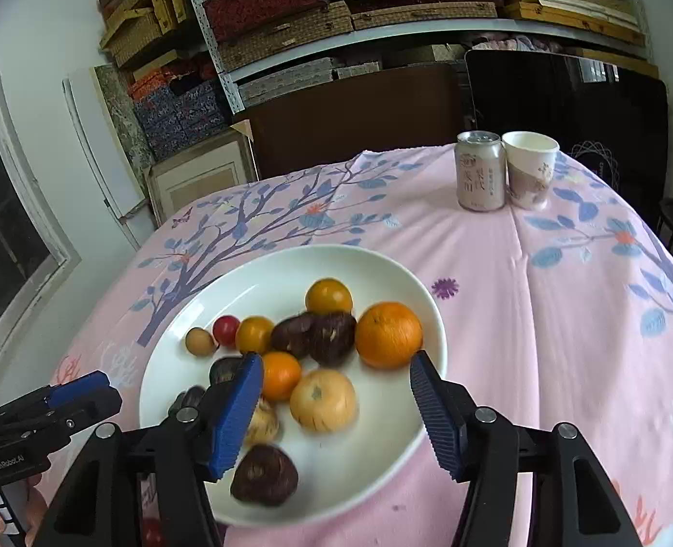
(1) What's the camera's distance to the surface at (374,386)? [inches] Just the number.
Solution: 7.9
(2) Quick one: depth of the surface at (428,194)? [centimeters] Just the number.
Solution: 39.4
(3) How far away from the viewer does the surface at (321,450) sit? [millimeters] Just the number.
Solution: 173
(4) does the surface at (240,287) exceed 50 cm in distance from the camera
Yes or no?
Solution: no
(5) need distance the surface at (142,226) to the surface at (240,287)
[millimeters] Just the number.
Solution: 1399
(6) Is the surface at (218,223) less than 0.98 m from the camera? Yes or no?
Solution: yes
